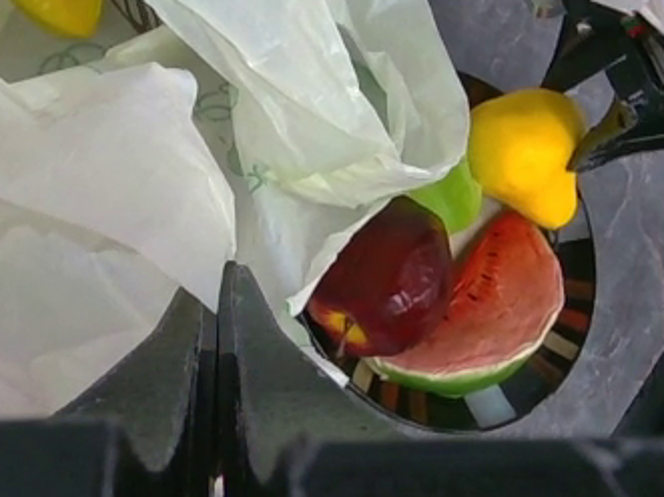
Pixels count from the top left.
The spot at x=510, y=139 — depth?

18 in

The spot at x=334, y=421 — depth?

3 in

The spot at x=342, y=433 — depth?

3 in

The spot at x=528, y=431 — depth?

21 in

